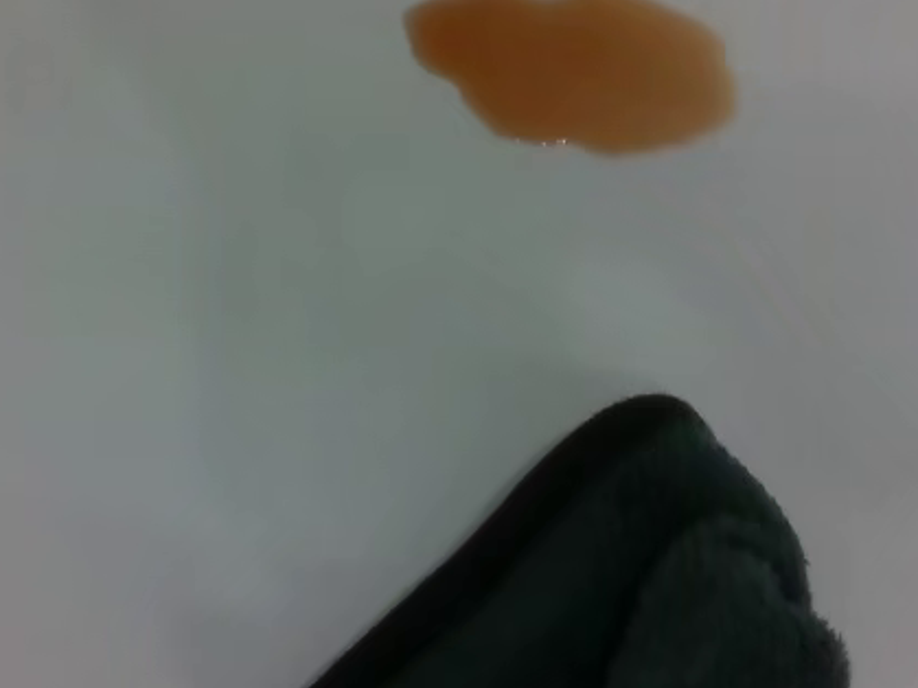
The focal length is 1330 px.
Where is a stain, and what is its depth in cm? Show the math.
Location: (599, 69)
Endpoints: (431, 70), (724, 64)
Apparent span = sqrt((724 - 431)^2 + (70 - 64)^2) = 293 px
Physical span: about 5.6 cm
Depth = focal length * physical span / apparent span = 1330 * 5.6 / 293 = 25.4 cm
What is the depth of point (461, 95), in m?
0.258
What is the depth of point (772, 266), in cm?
24.2
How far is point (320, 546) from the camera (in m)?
0.223
